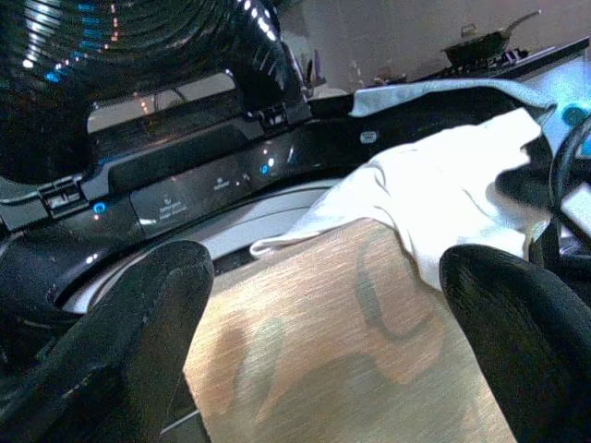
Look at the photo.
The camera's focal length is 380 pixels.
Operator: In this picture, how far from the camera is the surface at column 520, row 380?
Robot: Maybe 70mm.
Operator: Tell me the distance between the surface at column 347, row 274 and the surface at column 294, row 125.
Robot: Estimated: 483mm.
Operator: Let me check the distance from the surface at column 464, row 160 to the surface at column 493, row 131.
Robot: ~53mm
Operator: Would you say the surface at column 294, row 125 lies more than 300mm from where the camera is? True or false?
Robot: True
